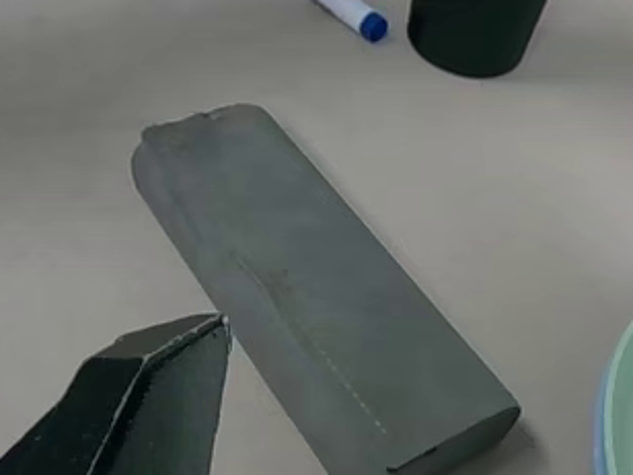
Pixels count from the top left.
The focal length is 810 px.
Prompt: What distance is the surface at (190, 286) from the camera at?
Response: about 26.5 centimeters

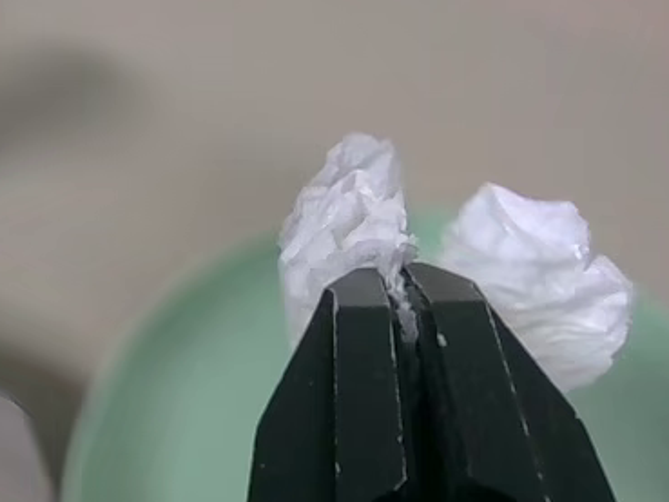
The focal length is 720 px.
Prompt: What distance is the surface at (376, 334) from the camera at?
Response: about 7.5 centimeters

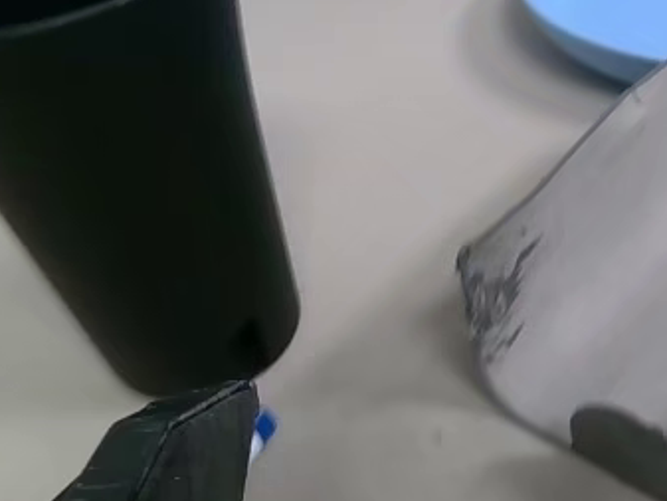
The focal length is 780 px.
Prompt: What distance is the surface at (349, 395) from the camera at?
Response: about 19.9 centimeters

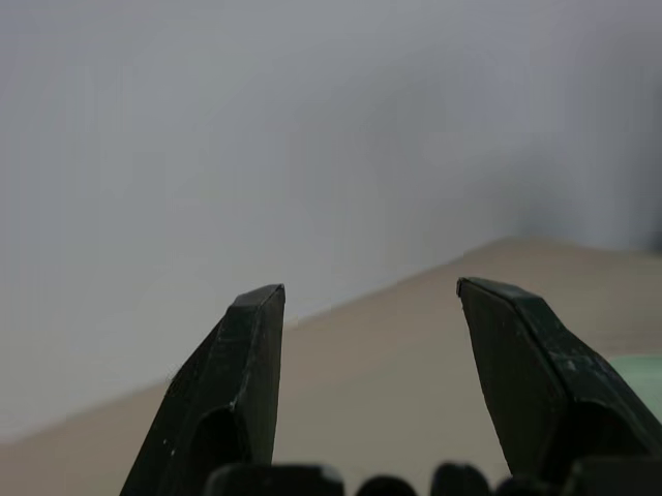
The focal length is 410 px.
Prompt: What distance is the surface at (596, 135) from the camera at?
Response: about 86.1 centimeters

